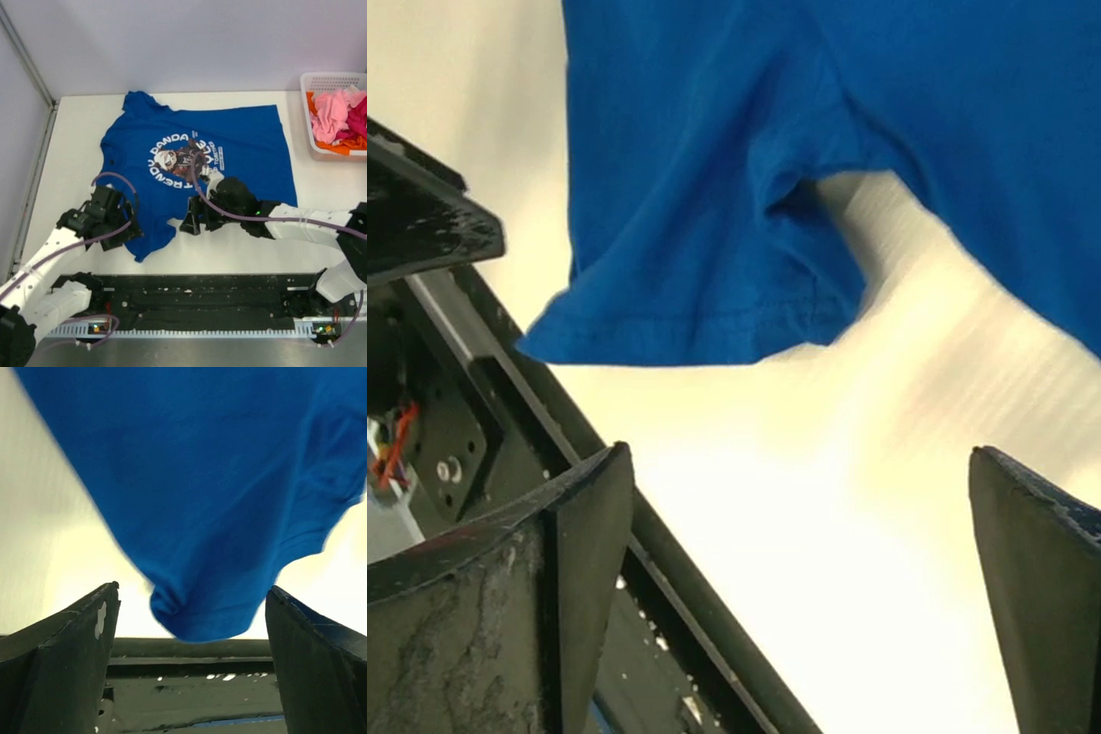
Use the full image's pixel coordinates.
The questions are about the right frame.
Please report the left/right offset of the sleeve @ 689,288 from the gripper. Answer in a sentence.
The lateral shift required before the jaws line up with the sleeve @ 689,288 is 0.042 m to the left.
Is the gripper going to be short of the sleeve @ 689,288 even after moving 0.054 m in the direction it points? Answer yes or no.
yes
